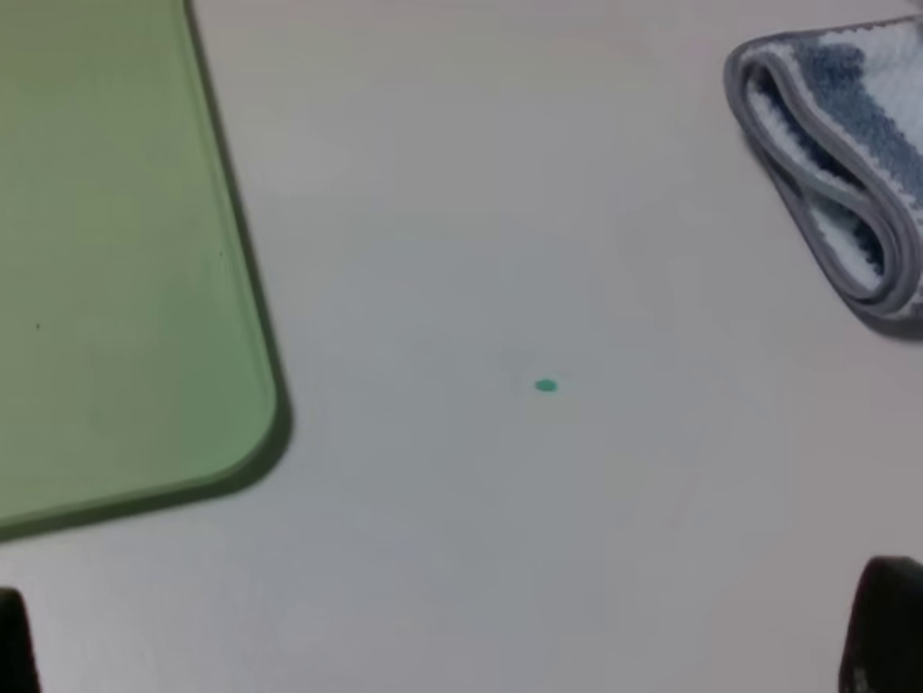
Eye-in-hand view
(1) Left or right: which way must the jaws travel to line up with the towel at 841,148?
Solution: Right, that's it.
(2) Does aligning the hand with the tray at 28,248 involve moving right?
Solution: No.
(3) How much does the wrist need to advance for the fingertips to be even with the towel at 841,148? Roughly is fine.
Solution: 33 cm forward.
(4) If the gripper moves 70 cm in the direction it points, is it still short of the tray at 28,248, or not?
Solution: No.
